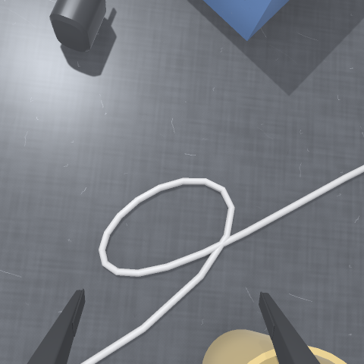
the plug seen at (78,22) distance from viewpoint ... 23 centimetres
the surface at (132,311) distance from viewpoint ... 24 centimetres
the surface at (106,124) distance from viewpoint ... 26 centimetres
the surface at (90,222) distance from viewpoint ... 24 centimetres
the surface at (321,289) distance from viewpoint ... 26 centimetres
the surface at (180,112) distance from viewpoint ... 26 centimetres
